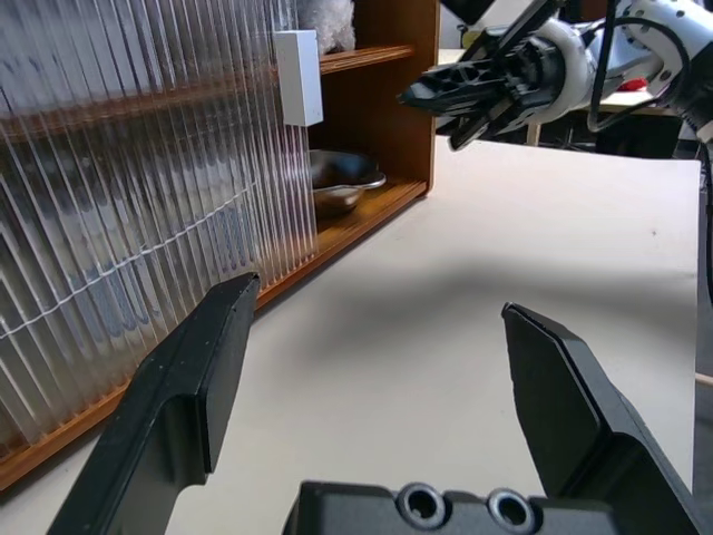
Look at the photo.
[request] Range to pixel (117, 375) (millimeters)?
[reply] About 242mm.
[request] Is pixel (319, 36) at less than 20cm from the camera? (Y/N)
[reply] N.
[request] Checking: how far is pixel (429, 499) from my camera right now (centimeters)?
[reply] About 6.1cm.
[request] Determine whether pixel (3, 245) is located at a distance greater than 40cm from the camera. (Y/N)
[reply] N.
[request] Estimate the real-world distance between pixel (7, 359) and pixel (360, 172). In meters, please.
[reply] About 0.313m.
